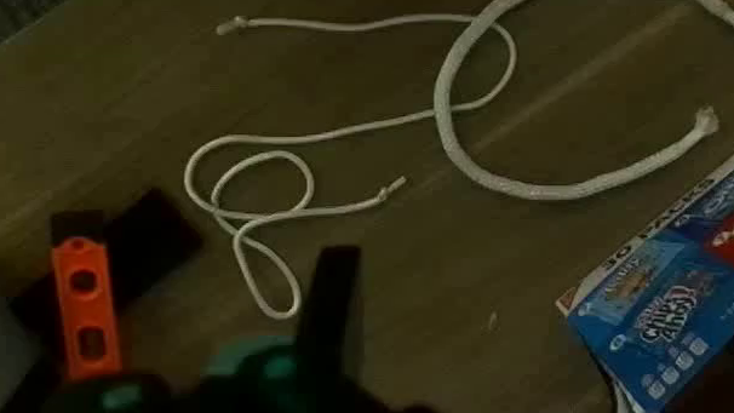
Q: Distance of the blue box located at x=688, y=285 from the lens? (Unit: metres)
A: 0.680 m.
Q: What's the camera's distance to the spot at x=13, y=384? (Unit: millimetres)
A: 712 mm.
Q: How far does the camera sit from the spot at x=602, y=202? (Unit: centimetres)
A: 80.5 cm.
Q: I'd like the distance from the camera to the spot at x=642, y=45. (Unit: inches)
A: 30.5 in.
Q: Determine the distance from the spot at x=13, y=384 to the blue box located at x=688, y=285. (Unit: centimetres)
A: 52.5 cm.
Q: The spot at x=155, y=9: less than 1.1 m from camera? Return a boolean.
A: True
